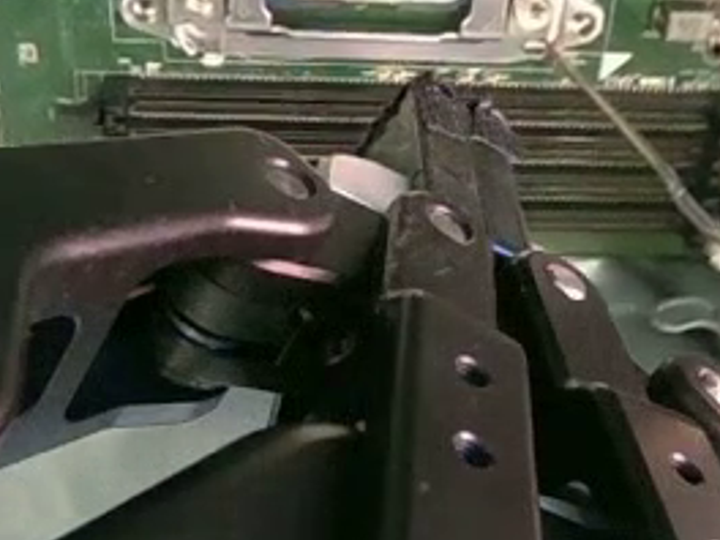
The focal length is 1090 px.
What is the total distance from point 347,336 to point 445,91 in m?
0.062

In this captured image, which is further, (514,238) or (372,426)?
(514,238)

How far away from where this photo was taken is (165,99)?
0.234 metres

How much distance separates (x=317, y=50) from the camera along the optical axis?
23.1 cm

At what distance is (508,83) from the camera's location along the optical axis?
240mm

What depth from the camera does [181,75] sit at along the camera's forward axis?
9.24 inches

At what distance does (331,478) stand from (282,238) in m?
0.029

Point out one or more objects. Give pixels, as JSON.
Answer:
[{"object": "thin silver wire locking lever", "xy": [655, 167]}]

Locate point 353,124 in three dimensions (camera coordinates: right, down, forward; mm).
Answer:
(-2, -33, 243)

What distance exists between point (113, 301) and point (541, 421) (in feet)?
0.141

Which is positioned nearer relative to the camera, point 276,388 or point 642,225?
point 276,388

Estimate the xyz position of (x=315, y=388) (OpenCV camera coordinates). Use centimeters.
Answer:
(-0.4, 1.2, 10.9)

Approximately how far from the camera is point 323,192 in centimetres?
11.4

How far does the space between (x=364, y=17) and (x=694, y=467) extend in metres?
0.150

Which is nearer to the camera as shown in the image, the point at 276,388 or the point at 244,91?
the point at 276,388

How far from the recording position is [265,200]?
106 mm

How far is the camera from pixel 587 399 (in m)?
0.102

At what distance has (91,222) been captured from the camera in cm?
9.0
